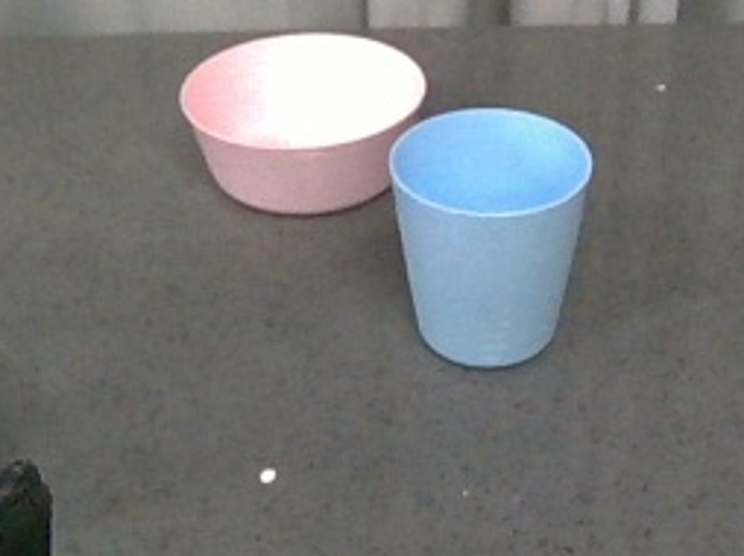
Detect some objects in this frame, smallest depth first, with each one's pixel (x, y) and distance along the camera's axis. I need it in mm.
- blue cup: [487, 200], 480 mm
- pink bowl: [306, 121], 629 mm

